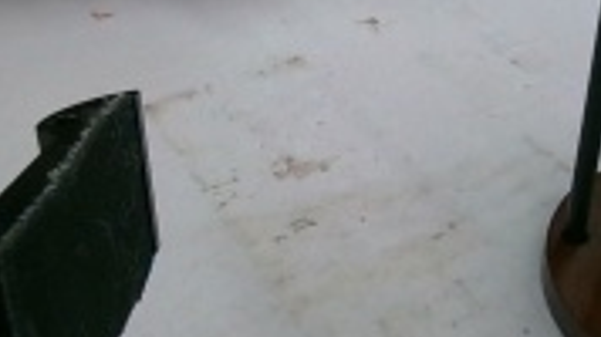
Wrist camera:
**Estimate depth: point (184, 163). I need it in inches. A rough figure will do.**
11

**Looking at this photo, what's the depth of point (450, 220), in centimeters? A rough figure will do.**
25

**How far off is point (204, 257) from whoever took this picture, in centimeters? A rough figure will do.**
24

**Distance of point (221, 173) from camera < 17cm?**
Nope

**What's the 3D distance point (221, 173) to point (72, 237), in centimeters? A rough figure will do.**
19

